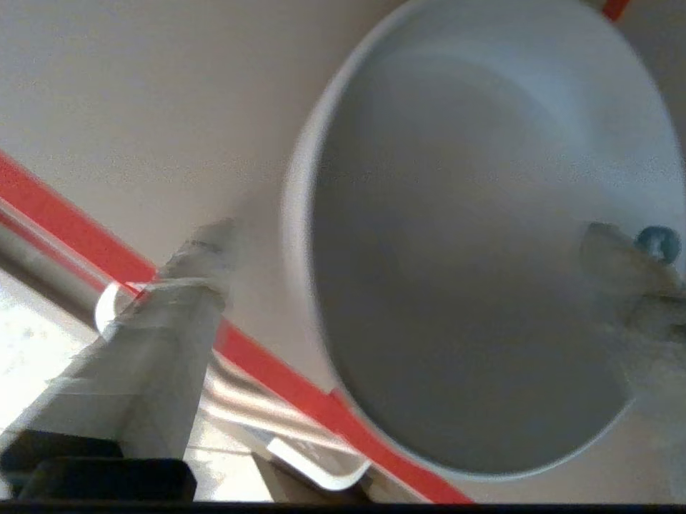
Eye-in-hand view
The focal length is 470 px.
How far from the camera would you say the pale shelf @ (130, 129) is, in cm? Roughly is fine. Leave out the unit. 13
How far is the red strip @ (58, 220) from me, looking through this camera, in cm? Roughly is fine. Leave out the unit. 13
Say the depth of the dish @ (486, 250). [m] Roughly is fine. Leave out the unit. 0.14
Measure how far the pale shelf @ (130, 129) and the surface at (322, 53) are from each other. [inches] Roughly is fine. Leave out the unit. 2
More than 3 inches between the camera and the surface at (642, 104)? Yes.
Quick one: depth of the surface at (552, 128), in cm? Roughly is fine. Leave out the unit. 14
